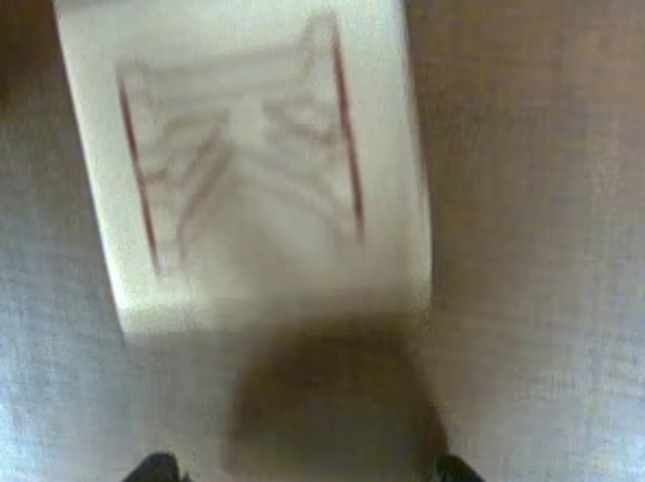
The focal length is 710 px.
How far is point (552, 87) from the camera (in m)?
0.084
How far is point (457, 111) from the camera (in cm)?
8.7
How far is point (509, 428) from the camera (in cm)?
9.4
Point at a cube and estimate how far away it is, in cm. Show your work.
Location: (235, 40)
Edges: (90, 174), (413, 109)
Size in pixels = √((413 - 90)² + (174 - 109)²) = 329 px
Physical size ≈ 3.0 cm
Depth = focal length · physical size / size in pixels = 710 · 3.0 / 329 = 6.5 cm
